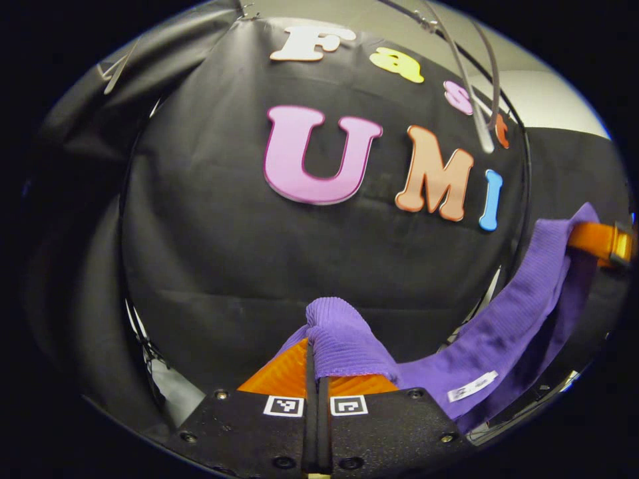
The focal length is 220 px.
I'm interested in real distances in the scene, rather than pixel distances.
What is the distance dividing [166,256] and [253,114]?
41.4 centimetres

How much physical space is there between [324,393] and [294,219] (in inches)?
16.52

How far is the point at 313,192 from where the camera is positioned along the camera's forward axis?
46.6 cm

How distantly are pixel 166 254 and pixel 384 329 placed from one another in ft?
2.104

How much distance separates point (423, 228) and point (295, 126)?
0.452 meters

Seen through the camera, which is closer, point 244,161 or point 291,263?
point 244,161

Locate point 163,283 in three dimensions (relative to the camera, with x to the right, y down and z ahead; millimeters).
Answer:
(-355, 112, 379)

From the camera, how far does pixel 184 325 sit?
0.410 meters

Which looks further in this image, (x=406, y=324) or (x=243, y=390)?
(x=406, y=324)

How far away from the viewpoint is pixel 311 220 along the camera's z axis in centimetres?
47.6

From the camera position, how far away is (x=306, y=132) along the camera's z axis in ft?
1.417

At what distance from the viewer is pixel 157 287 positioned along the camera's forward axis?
14.70 inches

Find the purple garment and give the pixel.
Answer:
[492, 332]

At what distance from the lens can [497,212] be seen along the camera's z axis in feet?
2.016

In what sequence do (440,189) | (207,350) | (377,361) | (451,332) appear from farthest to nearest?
(451,332) → (440,189) → (207,350) → (377,361)

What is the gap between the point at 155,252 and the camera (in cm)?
36.8

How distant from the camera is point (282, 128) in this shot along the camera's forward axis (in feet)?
1.370

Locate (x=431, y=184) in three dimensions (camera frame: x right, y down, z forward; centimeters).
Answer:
(31.7, -17.8, 52.6)
